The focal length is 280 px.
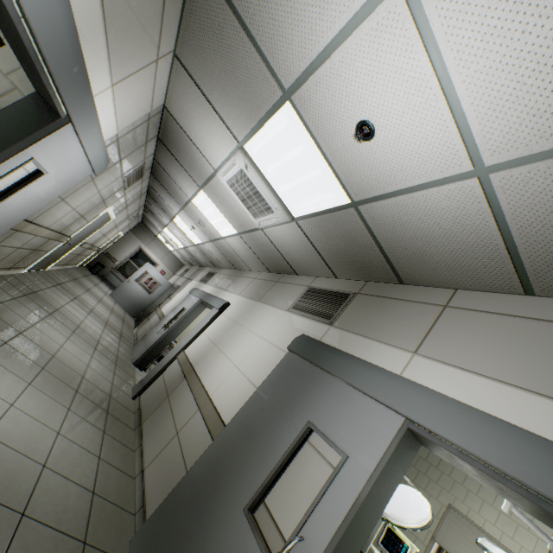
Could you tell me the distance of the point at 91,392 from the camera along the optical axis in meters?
3.91

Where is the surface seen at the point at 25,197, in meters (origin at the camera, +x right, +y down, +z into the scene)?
(-2.55, -0.80, 2.81)

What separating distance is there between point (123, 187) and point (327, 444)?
232 inches

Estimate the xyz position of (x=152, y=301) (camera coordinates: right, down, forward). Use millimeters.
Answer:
(-5262, 1082, 11734)

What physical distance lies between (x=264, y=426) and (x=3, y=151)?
2997 mm

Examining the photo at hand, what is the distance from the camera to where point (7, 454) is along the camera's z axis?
2143mm

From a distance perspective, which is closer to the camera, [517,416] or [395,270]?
[517,416]

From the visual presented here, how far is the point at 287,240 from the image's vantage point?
3.87 meters

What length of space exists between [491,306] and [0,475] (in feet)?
12.2

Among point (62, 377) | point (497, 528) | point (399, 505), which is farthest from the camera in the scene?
point (497, 528)

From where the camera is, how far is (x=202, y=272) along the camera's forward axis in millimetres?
10008

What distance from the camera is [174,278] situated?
13.5 metres

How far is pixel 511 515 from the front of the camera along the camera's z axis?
15.1 ft

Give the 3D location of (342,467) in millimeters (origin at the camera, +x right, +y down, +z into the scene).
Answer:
(414, 1194, 1733)

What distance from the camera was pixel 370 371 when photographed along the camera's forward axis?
210cm

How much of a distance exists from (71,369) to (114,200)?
3716 mm

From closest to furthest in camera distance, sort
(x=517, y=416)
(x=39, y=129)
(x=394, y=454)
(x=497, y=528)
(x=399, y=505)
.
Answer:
(x=517, y=416)
(x=394, y=454)
(x=39, y=129)
(x=399, y=505)
(x=497, y=528)

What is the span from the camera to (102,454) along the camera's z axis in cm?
301

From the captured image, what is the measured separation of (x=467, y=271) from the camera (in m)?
2.10

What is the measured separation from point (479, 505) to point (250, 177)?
6.73m

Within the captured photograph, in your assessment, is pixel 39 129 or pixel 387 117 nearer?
pixel 387 117

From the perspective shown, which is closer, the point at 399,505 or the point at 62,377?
the point at 399,505

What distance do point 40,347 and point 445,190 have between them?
5.05 meters
